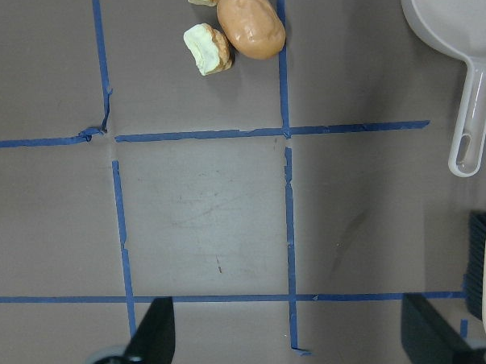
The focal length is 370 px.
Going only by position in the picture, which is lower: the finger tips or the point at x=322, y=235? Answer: the finger tips
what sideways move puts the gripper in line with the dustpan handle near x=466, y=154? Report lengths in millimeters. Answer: 217 mm to the right
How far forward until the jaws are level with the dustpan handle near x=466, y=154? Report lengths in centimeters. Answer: 26.0 cm
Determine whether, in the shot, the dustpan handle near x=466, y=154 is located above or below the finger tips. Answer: above
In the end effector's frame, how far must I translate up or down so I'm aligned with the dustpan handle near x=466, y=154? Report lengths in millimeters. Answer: 49 mm up
